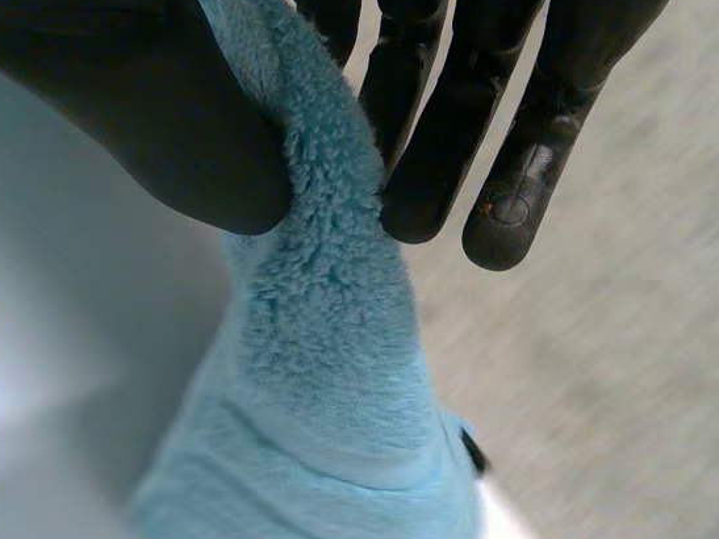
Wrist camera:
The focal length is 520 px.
The distance from the surface at (539, 439) to the surface at (527, 324) is 137mm.
The depth of the surface at (527, 324) is 622mm.
The range from the camera to the surface at (522, 388) is 627mm.
In camera coordinates, the surface at (456, 314) has a depth of 648mm.
The photo places the surface at (539, 439) at a depth of 623mm.
The camera depth at the surface at (664, 124) is 568mm.
In this image, the depth of the surface at (513, 421) is roughly 632mm.
The camera sees the surface at (498, 466) at a depth of 639mm.
